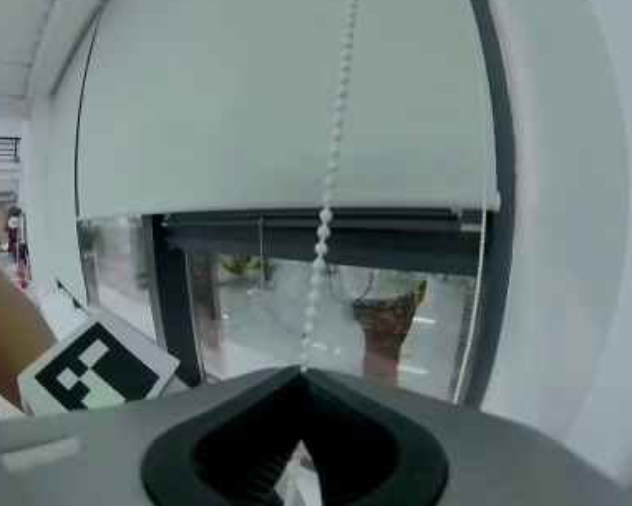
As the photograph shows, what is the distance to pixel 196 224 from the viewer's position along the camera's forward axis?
63.2cm

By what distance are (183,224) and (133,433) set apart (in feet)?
2.330

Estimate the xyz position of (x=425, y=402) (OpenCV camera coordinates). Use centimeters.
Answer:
(3.4, 4.7, 6.9)

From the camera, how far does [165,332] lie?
2.450ft

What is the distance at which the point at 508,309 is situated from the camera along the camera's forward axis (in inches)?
12.00

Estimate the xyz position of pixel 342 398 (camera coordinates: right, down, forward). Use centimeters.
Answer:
(0.9, 4.8, 7.5)

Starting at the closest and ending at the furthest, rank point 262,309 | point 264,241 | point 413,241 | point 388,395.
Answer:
point 388,395, point 413,241, point 264,241, point 262,309

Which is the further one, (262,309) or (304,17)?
(262,309)

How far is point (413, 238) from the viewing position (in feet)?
1.281

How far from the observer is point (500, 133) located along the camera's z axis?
282mm

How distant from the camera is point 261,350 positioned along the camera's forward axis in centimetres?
74.9

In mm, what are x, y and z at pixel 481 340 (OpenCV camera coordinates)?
(253, 134, 333)

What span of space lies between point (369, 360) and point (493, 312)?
330 millimetres

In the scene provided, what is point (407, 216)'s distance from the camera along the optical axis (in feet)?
1.264

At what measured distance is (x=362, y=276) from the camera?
1.744ft

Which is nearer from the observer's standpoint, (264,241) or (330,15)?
(330,15)

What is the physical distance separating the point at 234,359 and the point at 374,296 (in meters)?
0.566

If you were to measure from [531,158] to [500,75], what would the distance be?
12.6 cm

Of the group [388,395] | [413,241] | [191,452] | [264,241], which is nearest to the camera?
[191,452]

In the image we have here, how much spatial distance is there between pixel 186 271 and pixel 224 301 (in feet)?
0.567

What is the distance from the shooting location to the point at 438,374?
49.9 cm

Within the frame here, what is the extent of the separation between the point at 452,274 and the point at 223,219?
50.0cm
